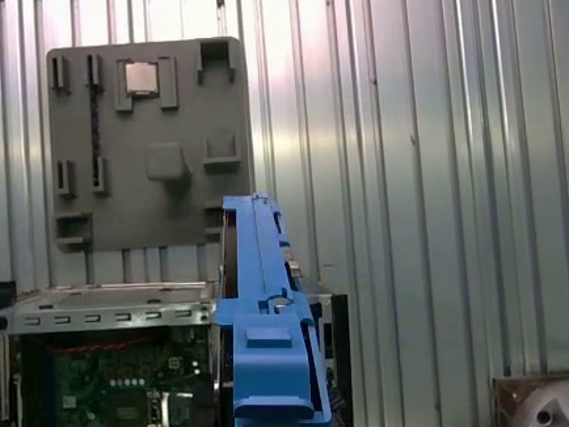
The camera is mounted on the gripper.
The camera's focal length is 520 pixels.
Camera-to-small silver chip seen at x=142, y=79 range? Measure in metres. A rough figure will do. 0.53 m
For this image, determine the depth of the disk seen at x=265, y=338. Measure in metres. A rough figure will do. 0.12 m
Distance from the small silver chip seen at x=142, y=79 to the disk seen at x=265, y=338? Measure in metres. A rough figure will do. 0.47 m
What's the 3D distance the surface at x=24, y=72 to the surface at x=517, y=47? Measure in metres. A rough figure will do. 0.54 m
camera to the surface at x=405, y=123 distance pls
Measure in metres. A rough figure will do. 0.58 m
What is the depth value of the surface at x=110, y=267? Measure in metres. A rough figure will do. 0.54 m
How far is the surface at x=24, y=72 from where the picture was taken? Measure in metres. A rough figure will do. 0.53 m
